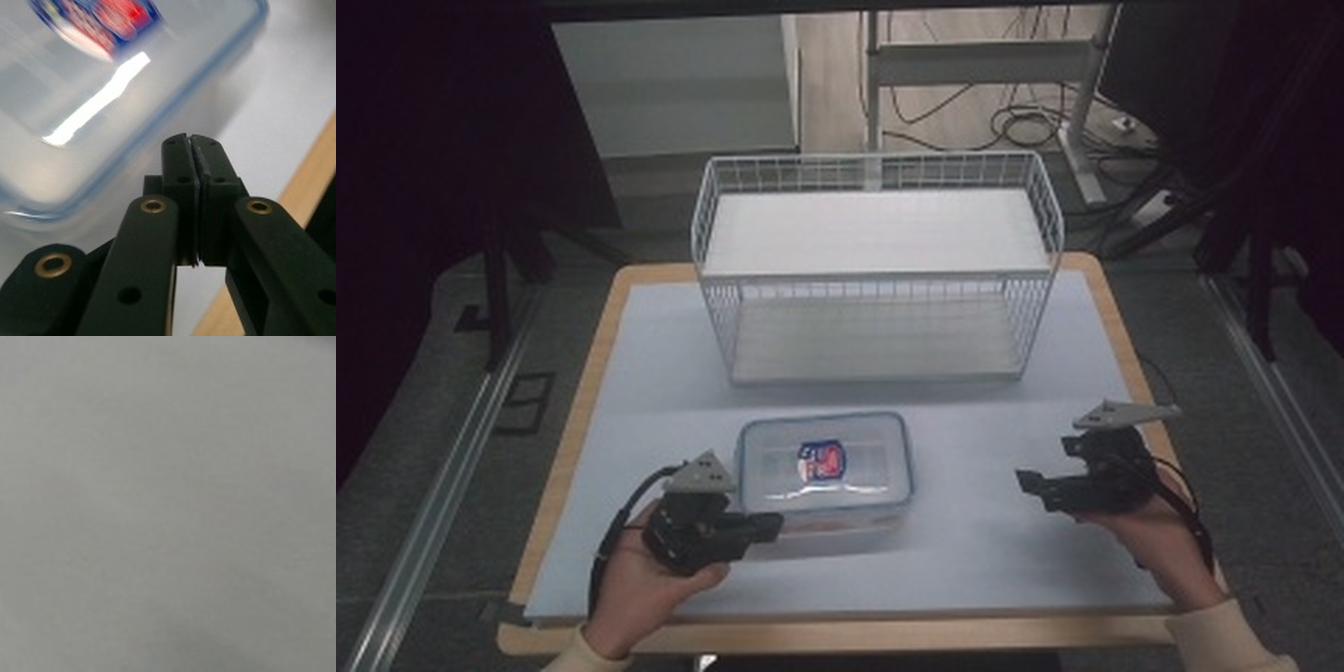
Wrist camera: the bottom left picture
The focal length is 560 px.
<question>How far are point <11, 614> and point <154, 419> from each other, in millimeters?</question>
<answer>82 mm</answer>
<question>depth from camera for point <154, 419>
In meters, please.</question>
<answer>0.196 m</answer>
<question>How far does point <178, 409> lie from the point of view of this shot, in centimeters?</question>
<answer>19.8 cm</answer>
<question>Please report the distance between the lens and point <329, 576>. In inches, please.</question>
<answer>6.7 in</answer>
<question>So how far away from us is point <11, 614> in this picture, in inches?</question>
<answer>6.5 in</answer>
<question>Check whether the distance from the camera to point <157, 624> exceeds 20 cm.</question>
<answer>nope</answer>
